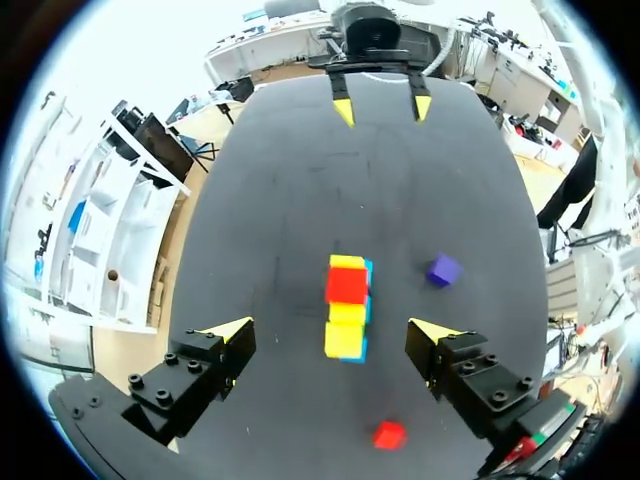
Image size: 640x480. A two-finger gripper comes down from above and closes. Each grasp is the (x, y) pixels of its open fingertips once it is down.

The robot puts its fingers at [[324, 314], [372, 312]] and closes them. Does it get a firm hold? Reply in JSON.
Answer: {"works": true}

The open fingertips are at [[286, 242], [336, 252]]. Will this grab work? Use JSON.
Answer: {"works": false, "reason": "finger_hits_object"}

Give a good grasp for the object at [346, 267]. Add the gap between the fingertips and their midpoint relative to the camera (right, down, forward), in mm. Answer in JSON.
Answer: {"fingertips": [[320, 306], [377, 308]], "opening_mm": 57, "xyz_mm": [19, 63, 202]}

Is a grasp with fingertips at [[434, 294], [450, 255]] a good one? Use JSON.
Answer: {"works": true}

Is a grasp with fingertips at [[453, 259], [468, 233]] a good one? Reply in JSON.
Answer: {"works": false, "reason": "misses"}

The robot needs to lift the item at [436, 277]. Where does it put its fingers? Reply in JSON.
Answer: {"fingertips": [[424, 262], [455, 283]]}

